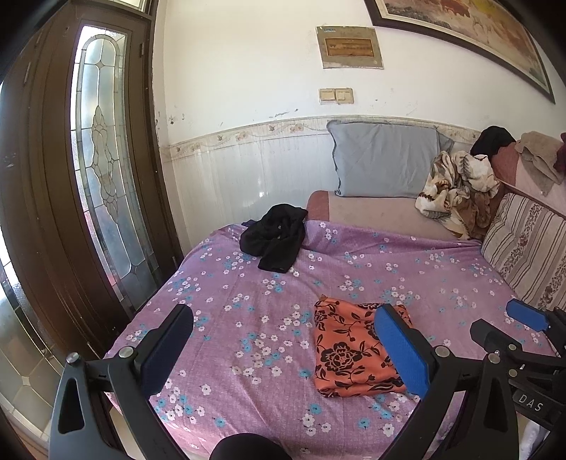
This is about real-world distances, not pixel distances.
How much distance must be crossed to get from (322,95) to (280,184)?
53.3 cm

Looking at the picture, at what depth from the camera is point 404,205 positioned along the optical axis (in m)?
0.844

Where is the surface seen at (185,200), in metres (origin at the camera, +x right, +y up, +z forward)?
(-0.618, 0.275, 1.282)

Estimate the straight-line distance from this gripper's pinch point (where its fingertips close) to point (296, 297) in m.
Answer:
0.539

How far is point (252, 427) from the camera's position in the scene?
29.3 cm

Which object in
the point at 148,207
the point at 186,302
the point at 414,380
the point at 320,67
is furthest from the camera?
the point at 148,207

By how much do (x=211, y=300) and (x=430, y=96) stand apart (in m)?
1.425

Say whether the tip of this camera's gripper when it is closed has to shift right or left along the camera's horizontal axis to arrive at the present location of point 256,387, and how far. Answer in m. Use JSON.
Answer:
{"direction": "left", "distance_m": 0.052}

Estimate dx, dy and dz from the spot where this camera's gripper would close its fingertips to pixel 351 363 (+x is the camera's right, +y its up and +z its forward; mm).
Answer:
(133, -194, 224)

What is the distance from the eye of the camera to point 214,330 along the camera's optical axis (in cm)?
53.7

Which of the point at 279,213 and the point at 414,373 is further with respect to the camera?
the point at 279,213

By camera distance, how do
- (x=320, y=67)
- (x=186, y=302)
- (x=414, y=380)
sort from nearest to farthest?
(x=414, y=380) < (x=186, y=302) < (x=320, y=67)

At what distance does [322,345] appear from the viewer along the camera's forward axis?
405mm

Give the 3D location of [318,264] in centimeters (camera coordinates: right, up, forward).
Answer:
(13.6, -7.9, 79.7)

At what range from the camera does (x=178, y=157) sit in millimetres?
1163

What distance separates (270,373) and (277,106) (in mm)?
1130

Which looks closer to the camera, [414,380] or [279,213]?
[414,380]

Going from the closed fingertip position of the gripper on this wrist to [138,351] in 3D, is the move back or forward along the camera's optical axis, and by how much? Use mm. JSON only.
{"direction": "back", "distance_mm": 66}

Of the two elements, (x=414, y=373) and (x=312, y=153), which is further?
(x=312, y=153)

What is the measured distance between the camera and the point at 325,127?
96.4cm

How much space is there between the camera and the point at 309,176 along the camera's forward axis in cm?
108.1

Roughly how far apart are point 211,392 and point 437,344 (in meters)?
0.535

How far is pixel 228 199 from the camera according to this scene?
122.3 cm

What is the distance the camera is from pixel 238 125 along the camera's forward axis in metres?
1.033

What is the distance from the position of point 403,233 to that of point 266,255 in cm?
56.4

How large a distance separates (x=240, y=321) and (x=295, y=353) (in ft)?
0.613

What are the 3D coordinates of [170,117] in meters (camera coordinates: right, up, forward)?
(-0.696, 0.784, 1.056)
